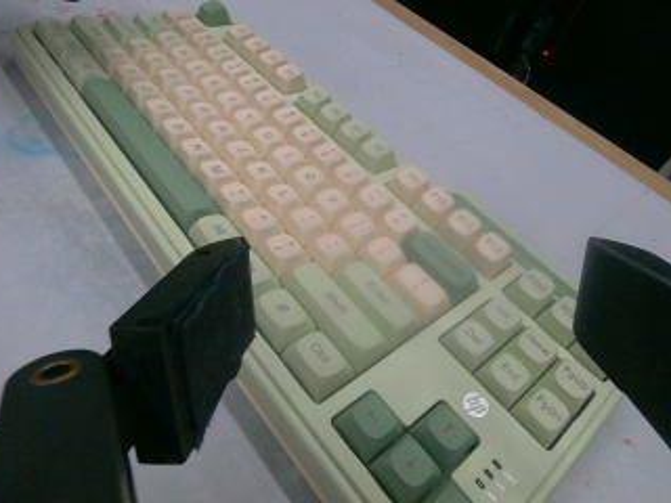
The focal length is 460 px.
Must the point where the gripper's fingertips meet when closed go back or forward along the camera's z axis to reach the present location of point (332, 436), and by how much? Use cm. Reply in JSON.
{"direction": "forward", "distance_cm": 4.1}

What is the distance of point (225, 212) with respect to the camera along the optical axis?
0.689 ft

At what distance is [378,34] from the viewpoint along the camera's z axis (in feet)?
1.570

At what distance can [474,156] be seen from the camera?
0.348 m

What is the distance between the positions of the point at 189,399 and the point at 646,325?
0.078 m

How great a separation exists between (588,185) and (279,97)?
256 mm

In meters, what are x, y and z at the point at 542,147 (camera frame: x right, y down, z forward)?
(0.181, -0.091, 0.384)

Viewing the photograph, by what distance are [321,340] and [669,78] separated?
5.617 feet

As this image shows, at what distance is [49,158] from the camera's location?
24.6cm

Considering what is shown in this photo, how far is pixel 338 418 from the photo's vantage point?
157 millimetres

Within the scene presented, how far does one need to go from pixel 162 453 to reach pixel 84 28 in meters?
0.298

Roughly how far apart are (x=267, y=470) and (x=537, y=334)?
0.118 meters

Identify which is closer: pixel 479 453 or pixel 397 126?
pixel 479 453

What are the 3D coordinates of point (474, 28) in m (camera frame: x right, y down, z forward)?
(0.503, -0.806, 1.595)

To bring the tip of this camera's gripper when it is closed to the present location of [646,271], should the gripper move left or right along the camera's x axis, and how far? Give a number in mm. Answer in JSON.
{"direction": "right", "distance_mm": 36}

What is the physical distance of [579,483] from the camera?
180 mm

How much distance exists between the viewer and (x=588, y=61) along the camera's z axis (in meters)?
1.610

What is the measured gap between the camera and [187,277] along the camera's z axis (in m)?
0.083

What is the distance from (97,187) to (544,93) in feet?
6.420

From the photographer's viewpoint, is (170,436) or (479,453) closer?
(170,436)

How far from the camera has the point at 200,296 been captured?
0.256 ft

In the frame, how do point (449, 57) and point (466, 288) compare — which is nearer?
point (466, 288)

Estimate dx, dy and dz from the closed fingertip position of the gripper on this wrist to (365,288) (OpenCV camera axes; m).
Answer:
(-0.007, 0.009, 0.078)

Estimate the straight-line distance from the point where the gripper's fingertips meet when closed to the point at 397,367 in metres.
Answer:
0.073

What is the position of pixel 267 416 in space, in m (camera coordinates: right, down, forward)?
(-0.024, 0.059, 0.167)

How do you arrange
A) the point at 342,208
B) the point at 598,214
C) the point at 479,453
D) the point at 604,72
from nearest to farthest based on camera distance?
1. the point at 479,453
2. the point at 342,208
3. the point at 598,214
4. the point at 604,72

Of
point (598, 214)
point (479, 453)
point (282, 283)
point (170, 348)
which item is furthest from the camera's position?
point (598, 214)
